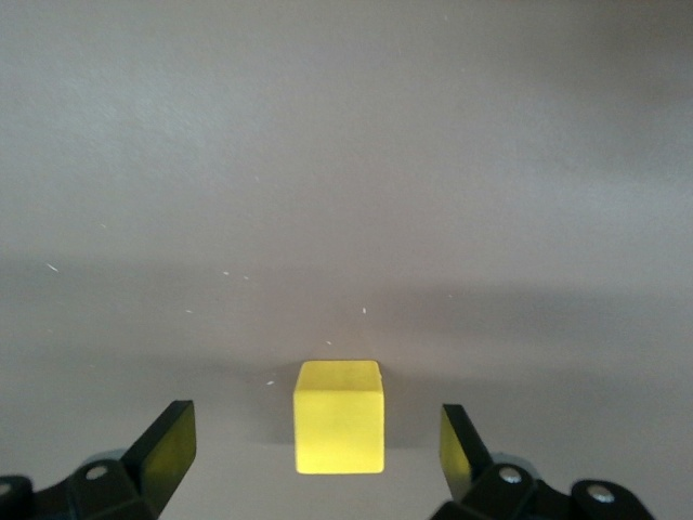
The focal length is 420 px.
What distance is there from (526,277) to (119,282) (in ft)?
0.86

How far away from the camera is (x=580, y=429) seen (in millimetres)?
283

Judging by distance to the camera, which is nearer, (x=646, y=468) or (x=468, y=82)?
(x=468, y=82)

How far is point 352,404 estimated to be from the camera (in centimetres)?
22.6

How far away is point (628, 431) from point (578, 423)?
0.04 m

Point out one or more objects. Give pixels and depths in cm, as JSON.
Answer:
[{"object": "block", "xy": [339, 418], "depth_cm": 22.7}]

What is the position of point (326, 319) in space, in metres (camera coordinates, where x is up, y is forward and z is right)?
(-0.037, 0.272, -0.015)

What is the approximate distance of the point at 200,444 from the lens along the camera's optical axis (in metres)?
0.28

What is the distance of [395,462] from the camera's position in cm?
28.7

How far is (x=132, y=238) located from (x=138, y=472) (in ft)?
0.61

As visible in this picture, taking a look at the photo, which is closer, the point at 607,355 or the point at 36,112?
the point at 36,112

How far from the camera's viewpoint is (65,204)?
0.857 ft

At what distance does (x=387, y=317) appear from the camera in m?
0.27

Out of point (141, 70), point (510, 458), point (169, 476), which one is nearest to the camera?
point (169, 476)

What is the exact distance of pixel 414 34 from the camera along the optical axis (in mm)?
248

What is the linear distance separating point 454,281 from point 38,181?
0.882 ft

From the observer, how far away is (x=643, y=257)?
26.7 cm

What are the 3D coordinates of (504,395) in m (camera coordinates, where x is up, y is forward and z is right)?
(-0.090, 0.280, 0.104)
